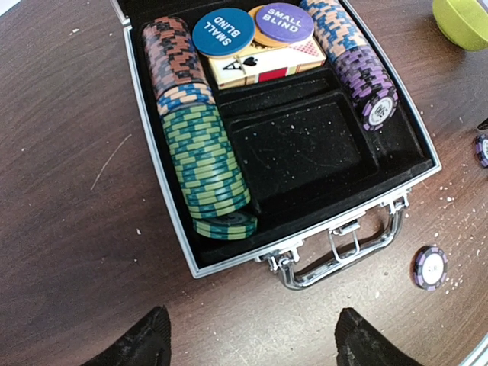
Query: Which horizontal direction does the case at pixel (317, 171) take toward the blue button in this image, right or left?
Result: left
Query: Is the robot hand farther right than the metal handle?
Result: No.
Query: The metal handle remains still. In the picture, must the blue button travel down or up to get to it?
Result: down
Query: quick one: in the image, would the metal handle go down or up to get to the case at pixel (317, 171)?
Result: up
